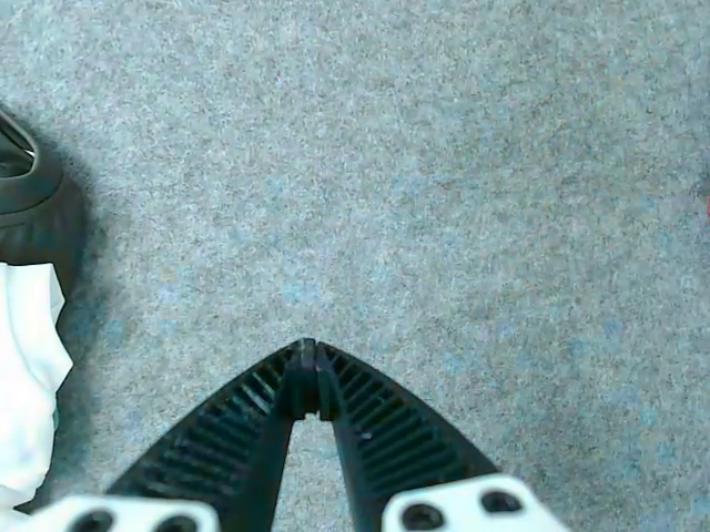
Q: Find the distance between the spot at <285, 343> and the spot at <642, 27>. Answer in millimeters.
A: 262
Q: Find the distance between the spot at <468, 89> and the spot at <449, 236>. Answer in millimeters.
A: 82
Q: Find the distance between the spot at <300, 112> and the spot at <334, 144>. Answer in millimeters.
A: 27
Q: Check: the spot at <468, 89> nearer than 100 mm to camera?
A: no
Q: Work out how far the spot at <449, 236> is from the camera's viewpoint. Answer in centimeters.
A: 27.7
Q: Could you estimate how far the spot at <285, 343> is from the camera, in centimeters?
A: 28.0
